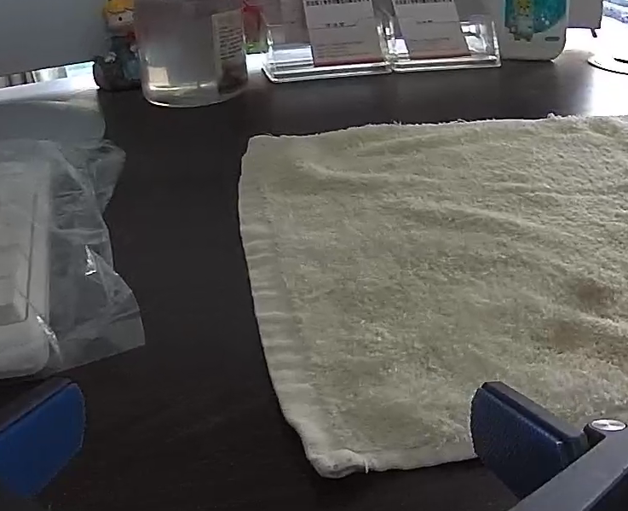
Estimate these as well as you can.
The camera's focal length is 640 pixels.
How far back from the lens is the cream terry towel at (564, 255)? (in inches) Just the number.
=> 9.9
Depth reading at the spot at pixel (224, 117)? (in inches) Just the number.
=> 16.6
How far is the spot at pixel (528, 342) from where the picture was taken? (in inches) Just the number.
=> 8.1
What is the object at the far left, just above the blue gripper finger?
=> It is a pale plastic object in a clear plastic bag.
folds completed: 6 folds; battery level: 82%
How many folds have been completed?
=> 6 folds
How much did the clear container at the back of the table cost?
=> The photo doesn't show what the container cost, so I can't tell.
Measure the straight-line distance from the cream terry towel at (564, 255) to the spot at pixel (388, 324). (in inches) Just the number.
=> 3.5
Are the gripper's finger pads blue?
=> Yes, they are blue.
